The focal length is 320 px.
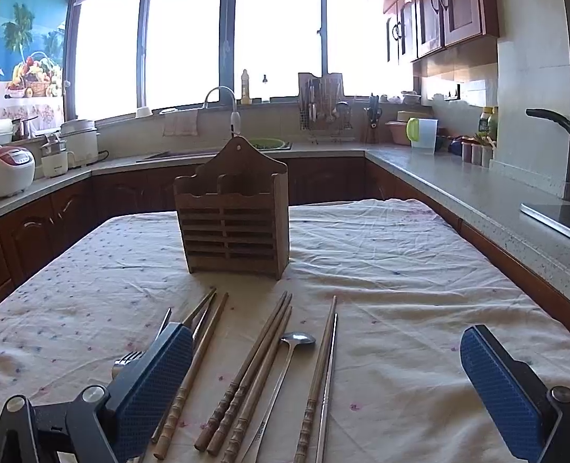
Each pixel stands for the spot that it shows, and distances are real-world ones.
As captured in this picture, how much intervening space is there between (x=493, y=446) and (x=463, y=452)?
24mm

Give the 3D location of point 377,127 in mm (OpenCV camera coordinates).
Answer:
(526, -609, 1759)

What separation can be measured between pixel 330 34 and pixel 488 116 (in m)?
1.300

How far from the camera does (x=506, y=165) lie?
80.4 cm

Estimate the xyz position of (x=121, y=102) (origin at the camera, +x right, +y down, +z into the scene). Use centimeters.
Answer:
(-125.4, -94.8, 207.8)

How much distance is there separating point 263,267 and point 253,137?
1625 mm

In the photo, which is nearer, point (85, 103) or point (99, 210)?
point (99, 210)

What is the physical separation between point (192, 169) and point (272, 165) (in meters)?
1.145

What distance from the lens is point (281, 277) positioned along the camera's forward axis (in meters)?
0.439

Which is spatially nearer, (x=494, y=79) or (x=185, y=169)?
(x=494, y=79)

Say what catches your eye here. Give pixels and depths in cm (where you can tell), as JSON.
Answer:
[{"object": "fork", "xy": [129, 363]}, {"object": "metal spoon", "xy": [276, 392], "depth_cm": 24.1}, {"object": "flowered tablecloth", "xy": [423, 292], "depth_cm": 36.1}, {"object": "wooden utensil holder", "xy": [234, 213], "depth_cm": 41.7}]

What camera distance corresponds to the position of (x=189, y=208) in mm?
430

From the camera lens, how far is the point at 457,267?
420mm

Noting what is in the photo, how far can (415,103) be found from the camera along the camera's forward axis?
189.3cm

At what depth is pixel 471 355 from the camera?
8.8 centimetres

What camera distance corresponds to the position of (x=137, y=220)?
2.382ft

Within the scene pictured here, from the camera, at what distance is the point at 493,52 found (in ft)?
3.008

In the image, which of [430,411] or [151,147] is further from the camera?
[151,147]
